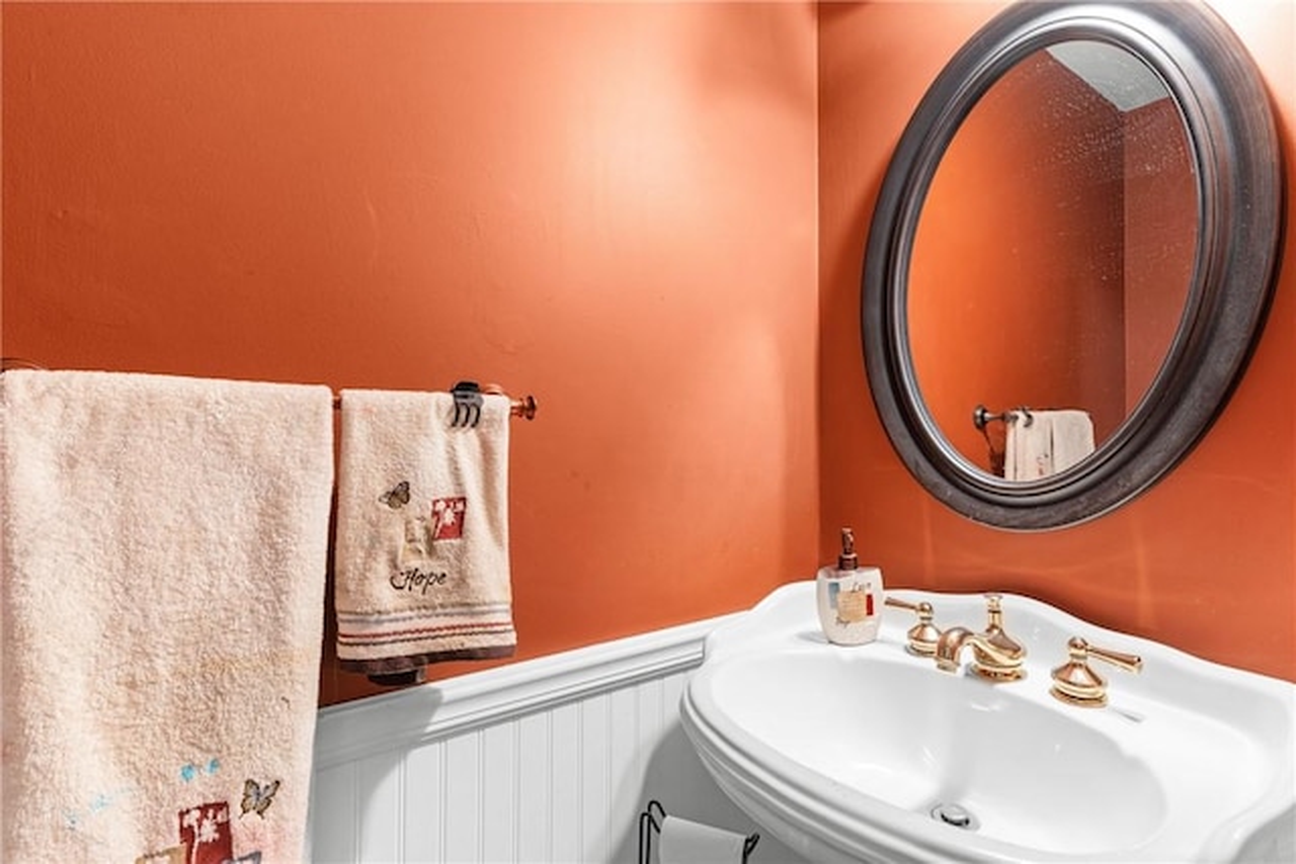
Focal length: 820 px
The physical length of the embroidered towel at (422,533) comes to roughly 0.336 metres.
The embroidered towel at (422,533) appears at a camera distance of 1.018 metres.
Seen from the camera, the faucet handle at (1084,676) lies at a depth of 1.070 metres.
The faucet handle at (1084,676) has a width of 0.094 metres.
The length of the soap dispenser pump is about 0.182 metres.
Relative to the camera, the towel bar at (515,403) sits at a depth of 1.114 metres.
